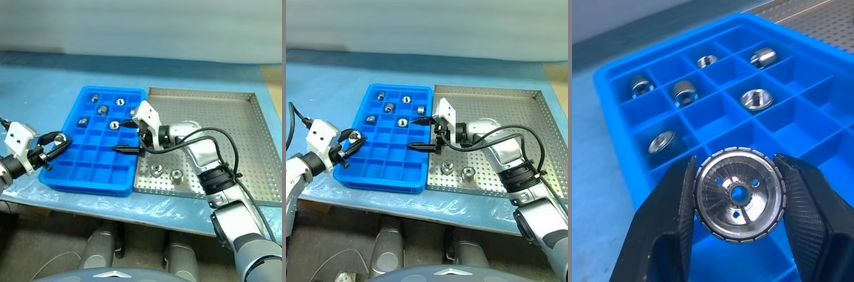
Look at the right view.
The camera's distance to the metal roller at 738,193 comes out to 8.7 cm.
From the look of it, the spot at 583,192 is 24.4 cm from the camera.
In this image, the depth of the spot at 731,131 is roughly 20.7 cm.
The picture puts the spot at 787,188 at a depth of 8.2 cm.
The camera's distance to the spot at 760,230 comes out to 8.1 cm.
